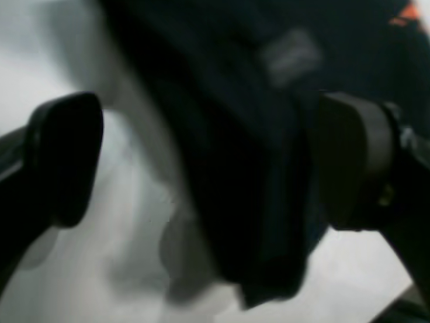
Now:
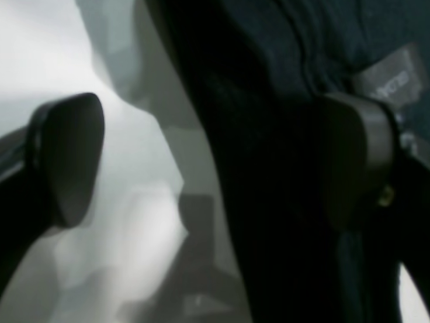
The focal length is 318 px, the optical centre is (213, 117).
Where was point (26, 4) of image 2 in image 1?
[15, 56]
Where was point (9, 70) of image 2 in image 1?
[10, 103]
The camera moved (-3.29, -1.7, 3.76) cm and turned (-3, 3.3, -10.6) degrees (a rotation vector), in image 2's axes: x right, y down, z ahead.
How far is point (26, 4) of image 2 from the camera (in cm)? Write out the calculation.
In image 1: (15, 56)
Lens distortion: small
Corrected for the turn = (15, 56) rotated by (3, -3.3, 10.6) degrees = (3, -3)
Parallax in x = 3 - 26 = -23 px
Pixels from centre = 3 - 213 = -210 px
Depth = (focal length × move right - pixels from centre × move ahead) / parallax = (318 × (-3.29) - (-210) × 3.76) / (-23) = (-1046.22 - (-789.6)) / (-23) = -256.62 / (-23) = 11.2 cm
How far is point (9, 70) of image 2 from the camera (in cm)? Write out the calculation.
In image 1: (10, 103)
Lens distortion: small
Corrected for the turn = (10, 103) rotated by (3, -3.3, 10.6) degrees = (-10, 45)
Parallax in y = 45 - 70 = -25 px
Pixels from centre = 45 - 117 = -72 px
Depth = (focal length × move down - pixels from centre × move ahead) / parallax = (318 × (-1.7) - (-72) × 3.76) / (-25) = (-540.6 - (-270.72)) / (-25) = -269.88 / (-25) = 10.8 cm
